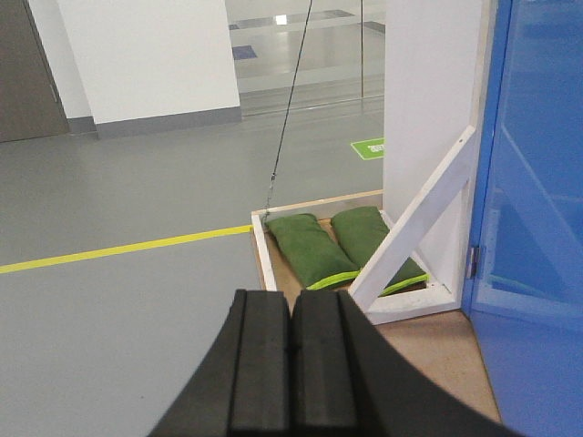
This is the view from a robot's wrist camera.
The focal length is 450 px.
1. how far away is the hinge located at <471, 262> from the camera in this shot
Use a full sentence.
In camera coordinates, the hinge located at <471, 262> has a depth of 1.20 m.
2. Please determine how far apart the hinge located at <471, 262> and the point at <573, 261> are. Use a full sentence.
Between the hinge located at <471, 262> and the point at <573, 261>, the distance is 0.51 m.
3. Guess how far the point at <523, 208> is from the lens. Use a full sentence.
The point at <523, 208> appears at a camera distance of 0.89 m.
